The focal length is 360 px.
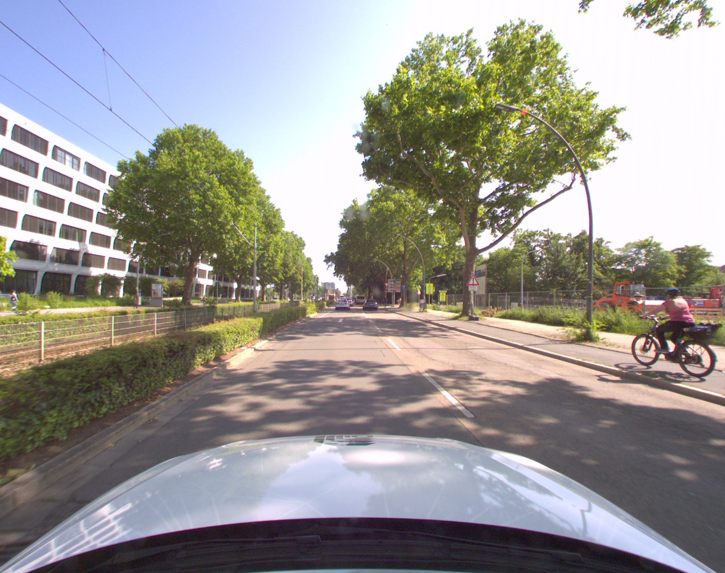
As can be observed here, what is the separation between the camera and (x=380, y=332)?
15292 millimetres

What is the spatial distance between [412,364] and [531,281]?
1795 inches

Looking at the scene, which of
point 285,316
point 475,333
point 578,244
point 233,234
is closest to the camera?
point 475,333

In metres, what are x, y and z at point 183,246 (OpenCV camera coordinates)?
(-24.84, -5.47, 48.55)

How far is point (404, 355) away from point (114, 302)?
4144 cm

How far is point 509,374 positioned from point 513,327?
10.9m

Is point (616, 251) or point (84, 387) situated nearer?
point (84, 387)

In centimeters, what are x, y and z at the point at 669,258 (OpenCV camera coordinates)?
(4070, -359, 5132)

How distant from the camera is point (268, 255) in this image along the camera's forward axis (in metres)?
71.5

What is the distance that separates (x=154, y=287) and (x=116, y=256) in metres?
26.6

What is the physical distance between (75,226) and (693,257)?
3630 inches

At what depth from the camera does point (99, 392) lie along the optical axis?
13.2 ft

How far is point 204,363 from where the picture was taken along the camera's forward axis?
7454 mm

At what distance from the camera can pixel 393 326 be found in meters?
19.1

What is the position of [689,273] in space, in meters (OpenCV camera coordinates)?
(48.47, -1.85, 57.58)

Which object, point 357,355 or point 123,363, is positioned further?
point 357,355

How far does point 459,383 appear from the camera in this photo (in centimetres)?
631

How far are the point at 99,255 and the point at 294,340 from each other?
201 feet

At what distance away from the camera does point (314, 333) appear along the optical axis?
47.1 feet

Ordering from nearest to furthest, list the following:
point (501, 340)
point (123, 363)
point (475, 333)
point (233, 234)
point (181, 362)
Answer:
point (123, 363)
point (181, 362)
point (501, 340)
point (475, 333)
point (233, 234)

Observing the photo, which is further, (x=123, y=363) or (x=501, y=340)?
(x=501, y=340)

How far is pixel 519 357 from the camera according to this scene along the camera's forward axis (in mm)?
9767

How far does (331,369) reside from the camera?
7.37 m
